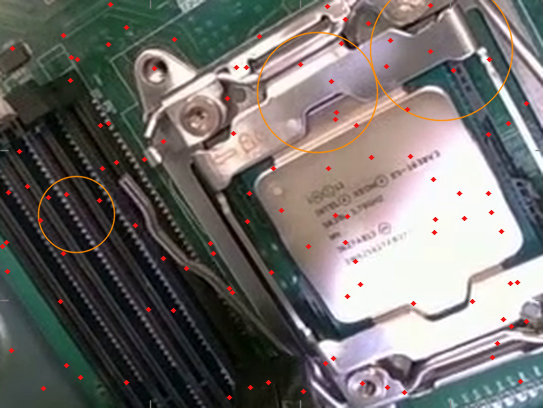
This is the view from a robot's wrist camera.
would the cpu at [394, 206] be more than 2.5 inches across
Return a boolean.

False

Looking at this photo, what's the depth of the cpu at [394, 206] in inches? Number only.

5.8

